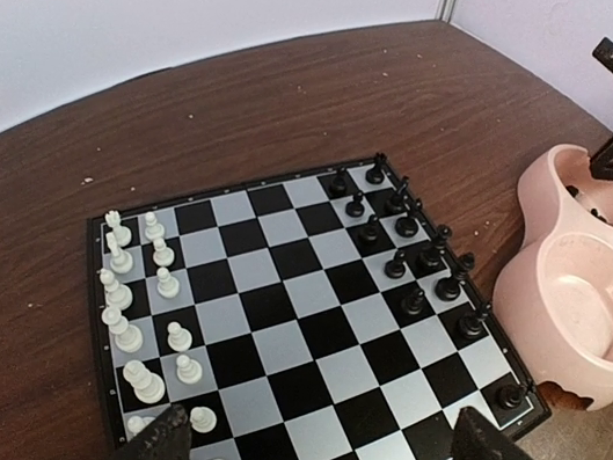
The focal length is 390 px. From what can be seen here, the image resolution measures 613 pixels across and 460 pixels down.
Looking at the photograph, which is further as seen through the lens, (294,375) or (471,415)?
(294,375)

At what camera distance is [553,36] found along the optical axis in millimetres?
588

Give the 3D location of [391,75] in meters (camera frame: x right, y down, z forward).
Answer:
(0.120, -0.221, 0.520)

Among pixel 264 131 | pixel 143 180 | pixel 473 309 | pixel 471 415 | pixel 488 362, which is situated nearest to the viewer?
pixel 471 415

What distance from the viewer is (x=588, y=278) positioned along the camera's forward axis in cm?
29.3

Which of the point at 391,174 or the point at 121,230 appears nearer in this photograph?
the point at 121,230

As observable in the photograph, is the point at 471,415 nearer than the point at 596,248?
Yes

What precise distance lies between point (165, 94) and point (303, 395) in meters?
0.394

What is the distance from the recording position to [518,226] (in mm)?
353

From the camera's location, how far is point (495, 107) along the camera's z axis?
502 mm

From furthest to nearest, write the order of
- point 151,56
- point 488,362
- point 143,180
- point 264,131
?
point 151,56 → point 264,131 → point 143,180 → point 488,362

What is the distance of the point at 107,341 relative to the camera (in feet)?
0.770

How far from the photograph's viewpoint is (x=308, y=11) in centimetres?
59.1

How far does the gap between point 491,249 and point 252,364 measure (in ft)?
0.772

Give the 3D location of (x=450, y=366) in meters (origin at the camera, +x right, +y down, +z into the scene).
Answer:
(0.097, 0.093, 0.241)

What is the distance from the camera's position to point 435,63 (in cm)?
57.2

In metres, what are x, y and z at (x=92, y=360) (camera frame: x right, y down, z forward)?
(-0.152, 0.093, 0.239)

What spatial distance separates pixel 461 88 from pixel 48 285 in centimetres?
57.1

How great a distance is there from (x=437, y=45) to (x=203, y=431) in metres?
0.684

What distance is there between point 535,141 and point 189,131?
1.448 feet

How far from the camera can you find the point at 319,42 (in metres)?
0.578

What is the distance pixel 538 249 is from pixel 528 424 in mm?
135

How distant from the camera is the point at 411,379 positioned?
0.235m
